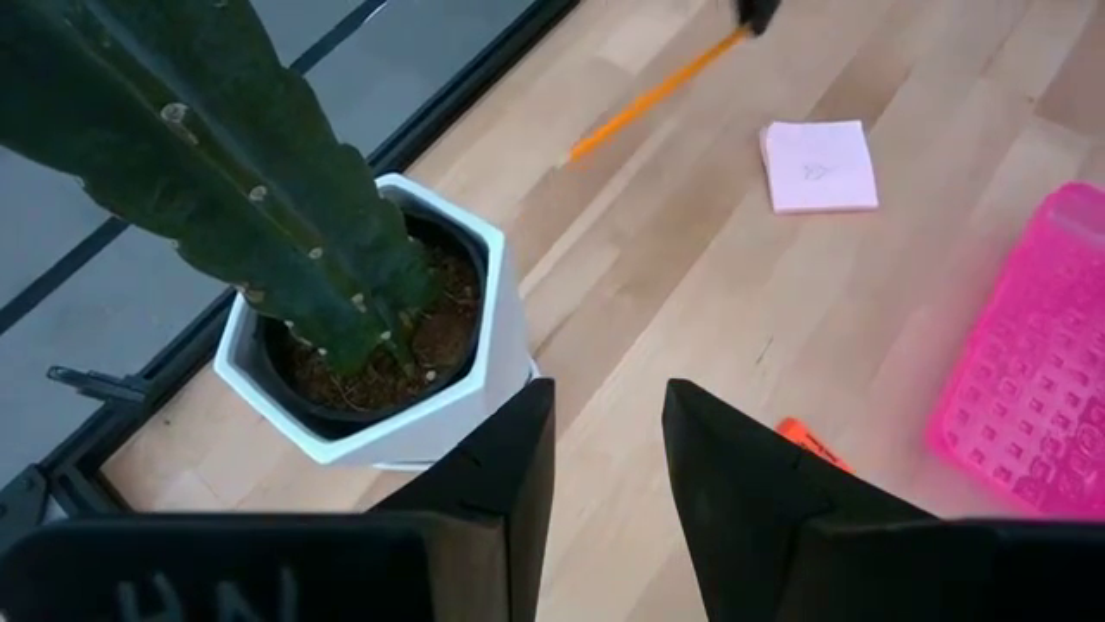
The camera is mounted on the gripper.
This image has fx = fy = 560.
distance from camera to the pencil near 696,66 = 0.488 m
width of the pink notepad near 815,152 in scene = 0.078 m
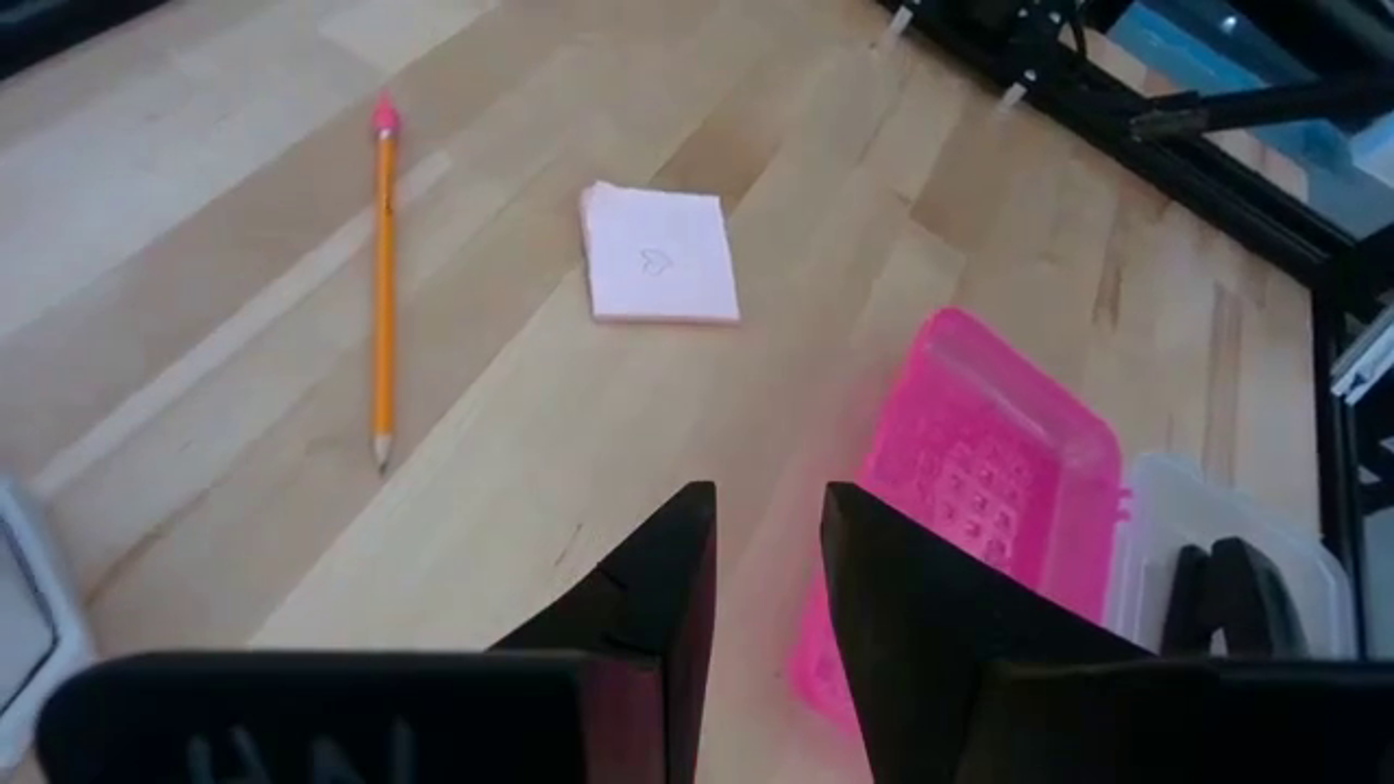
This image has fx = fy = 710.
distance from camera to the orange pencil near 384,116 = 0.354 m
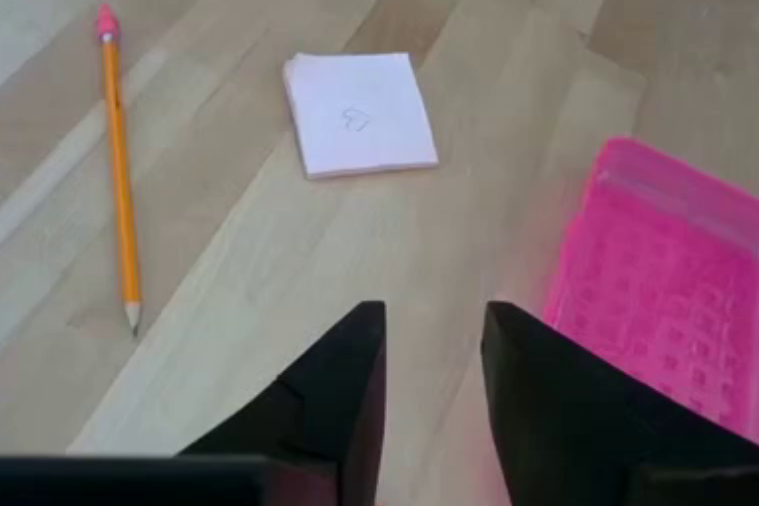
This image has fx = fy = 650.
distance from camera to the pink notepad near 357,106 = 0.371 m
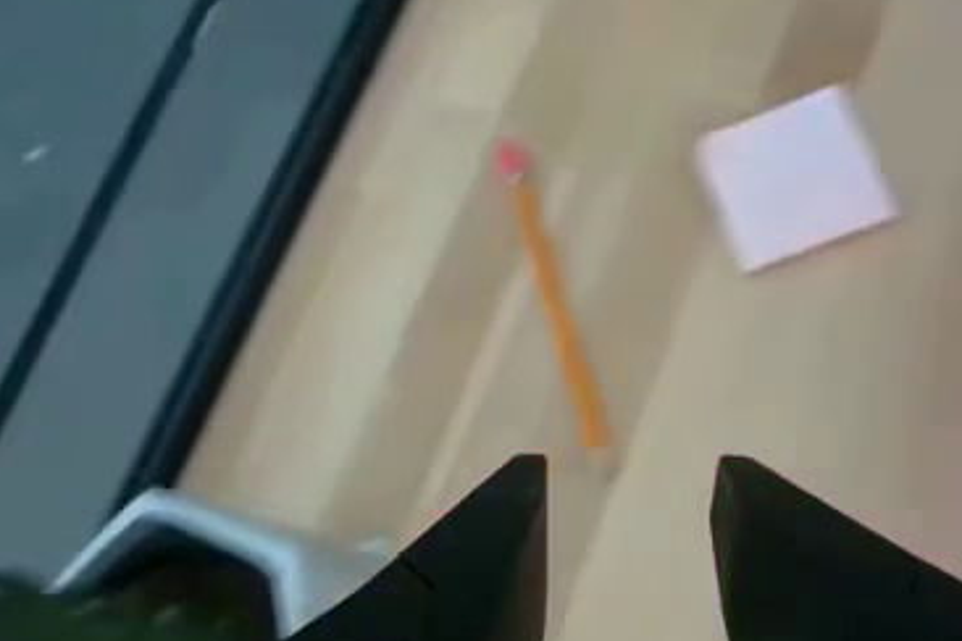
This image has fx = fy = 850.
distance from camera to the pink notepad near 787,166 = 0.420 m
